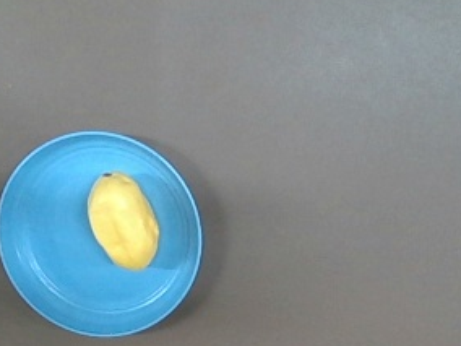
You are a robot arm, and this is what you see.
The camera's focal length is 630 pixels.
If the length of the oval yellow potato is found by multiplying the length of the plate at pixel x=65, y=276 by some factor, would a factor smaller than 1 be wrong?
no
Suppose the planner flips the frame vertically. Which side, left or right, holds the oval yellow potato?
left
In photo terms, if a rope tied to the oval yellow potato is pulled rightwards, does the oval yellow potato move away from the centre or toward the centre?
toward the centre
